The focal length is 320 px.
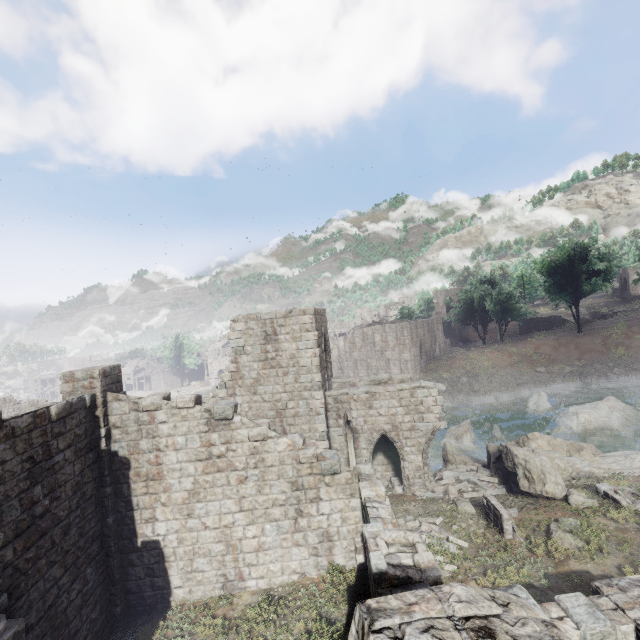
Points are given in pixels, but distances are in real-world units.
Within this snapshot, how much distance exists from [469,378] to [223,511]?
1439 inches

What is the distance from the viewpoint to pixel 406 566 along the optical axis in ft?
21.1

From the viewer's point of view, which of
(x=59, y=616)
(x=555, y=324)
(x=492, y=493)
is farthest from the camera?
(x=555, y=324)

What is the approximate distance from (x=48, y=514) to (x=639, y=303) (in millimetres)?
85079

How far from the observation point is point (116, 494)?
11070 mm

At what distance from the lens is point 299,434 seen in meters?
11.7

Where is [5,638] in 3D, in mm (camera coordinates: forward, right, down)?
(6539, -6427, 6508)

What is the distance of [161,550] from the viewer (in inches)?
436

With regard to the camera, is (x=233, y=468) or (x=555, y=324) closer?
(x=233, y=468)

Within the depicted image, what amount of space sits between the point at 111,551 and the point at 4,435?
5804 millimetres

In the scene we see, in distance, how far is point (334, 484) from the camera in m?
11.4

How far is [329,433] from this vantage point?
666 inches

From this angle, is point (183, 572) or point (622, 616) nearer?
point (622, 616)

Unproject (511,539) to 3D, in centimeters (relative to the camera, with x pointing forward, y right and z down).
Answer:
(1132, 677, 777)

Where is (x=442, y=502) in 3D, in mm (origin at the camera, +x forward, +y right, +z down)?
(14594, 5587, 8323)

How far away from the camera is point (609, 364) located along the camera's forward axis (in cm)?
3559

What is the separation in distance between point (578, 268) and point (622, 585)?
42.9 meters

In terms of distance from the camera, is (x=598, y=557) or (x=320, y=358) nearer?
(x=598, y=557)

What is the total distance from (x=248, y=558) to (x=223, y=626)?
178 centimetres

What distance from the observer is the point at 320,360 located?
16.6 metres

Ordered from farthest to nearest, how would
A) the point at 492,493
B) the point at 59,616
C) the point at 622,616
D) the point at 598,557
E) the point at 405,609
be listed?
the point at 492,493
the point at 598,557
the point at 59,616
the point at 622,616
the point at 405,609

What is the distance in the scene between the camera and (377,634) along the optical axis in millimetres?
2459

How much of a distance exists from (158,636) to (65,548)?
406 centimetres
